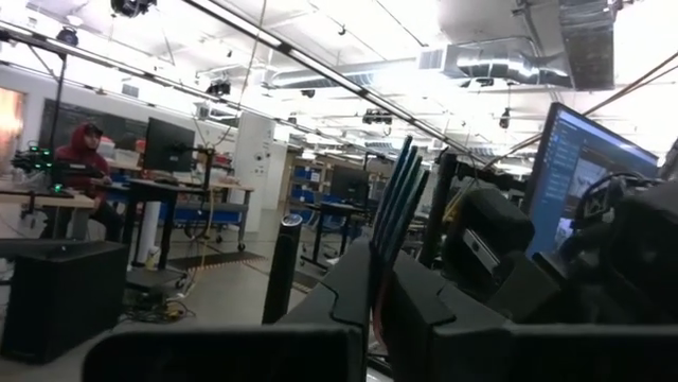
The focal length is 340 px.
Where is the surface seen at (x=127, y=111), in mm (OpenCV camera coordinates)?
(-2827, -1083, 4487)

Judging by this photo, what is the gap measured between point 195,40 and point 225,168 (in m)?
1.883

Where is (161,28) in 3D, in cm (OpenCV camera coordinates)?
(-235.1, -216.0, 442.7)

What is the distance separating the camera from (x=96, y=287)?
2156 mm

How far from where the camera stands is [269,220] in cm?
573.6

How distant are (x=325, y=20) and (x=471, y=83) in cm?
185.8

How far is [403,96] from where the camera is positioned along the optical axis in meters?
4.924

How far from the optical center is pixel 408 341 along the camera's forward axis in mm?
70

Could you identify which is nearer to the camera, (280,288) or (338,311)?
(338,311)

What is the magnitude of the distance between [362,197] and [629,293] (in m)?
4.741

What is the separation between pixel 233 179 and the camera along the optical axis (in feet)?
17.047

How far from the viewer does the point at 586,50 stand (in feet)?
9.643

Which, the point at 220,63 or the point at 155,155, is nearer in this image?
the point at 155,155

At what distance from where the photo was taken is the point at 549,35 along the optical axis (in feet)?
10.910

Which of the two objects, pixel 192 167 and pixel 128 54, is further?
pixel 128 54

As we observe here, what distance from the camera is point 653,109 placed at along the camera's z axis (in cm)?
343.0

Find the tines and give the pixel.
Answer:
(402,196)

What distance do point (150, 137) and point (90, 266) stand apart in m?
1.096
